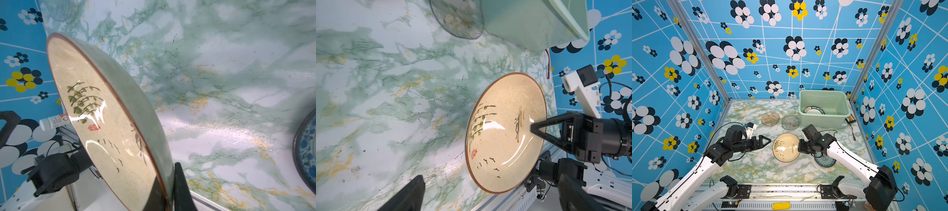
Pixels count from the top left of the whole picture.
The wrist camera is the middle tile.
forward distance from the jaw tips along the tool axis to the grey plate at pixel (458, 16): 12.9 inches
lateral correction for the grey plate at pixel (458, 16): left
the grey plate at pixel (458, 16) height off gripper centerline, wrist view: up: 4.5 inches
